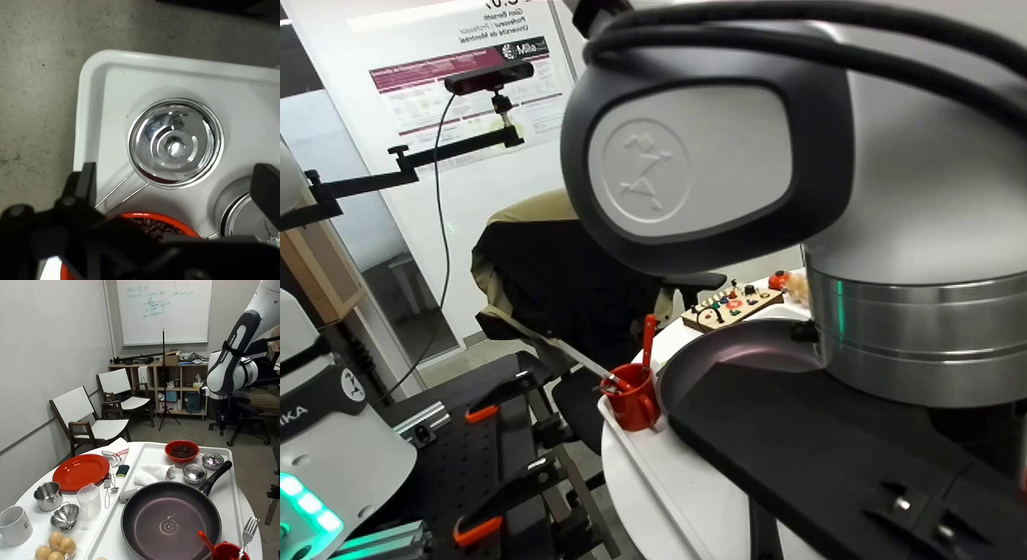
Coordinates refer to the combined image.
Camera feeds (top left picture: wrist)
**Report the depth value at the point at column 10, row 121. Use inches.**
42.1 in

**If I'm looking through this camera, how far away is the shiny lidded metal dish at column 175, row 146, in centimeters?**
28.7 cm

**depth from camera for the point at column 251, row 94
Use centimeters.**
31.0 cm

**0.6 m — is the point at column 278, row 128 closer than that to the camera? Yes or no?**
yes

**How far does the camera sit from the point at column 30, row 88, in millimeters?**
1042 mm

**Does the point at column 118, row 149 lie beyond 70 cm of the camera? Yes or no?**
no

